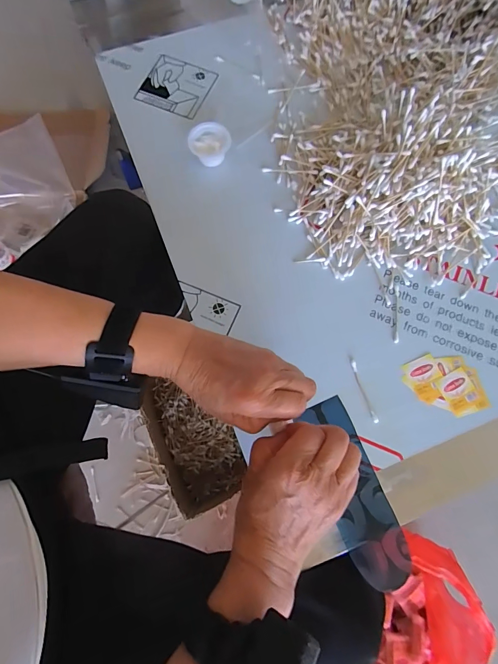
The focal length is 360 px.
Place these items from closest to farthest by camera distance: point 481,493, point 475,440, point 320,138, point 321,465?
1. point 321,465
2. point 475,440
3. point 320,138
4. point 481,493

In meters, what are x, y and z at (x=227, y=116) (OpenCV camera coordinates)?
(-0.030, -0.305, 0.507)

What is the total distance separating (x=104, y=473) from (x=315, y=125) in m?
0.783

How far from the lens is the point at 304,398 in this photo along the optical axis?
0.299 meters

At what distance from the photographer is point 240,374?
11.31 inches

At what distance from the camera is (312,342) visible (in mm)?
423

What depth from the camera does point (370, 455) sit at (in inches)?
15.49

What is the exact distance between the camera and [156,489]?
2.578 ft

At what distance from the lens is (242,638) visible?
0.214 m

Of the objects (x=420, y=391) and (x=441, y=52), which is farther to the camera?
(x=441, y=52)

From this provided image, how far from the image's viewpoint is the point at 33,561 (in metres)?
0.270

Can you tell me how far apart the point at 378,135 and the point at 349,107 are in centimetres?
10.8

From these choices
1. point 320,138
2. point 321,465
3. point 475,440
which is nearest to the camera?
point 321,465

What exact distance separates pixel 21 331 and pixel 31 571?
0.583 feet

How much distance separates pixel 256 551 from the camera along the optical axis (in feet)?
0.849

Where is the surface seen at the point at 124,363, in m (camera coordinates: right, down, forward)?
(-0.100, 0.026, 0.289)

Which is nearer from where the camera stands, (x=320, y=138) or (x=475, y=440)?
(x=475, y=440)

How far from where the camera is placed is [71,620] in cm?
30.0

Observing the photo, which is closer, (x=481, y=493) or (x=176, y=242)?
(x=176, y=242)

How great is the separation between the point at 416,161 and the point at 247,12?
1.203ft

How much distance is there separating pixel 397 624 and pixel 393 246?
0.751 m

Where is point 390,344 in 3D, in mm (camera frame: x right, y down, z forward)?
(168, 15, 425)

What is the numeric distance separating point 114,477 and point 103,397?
1.844ft
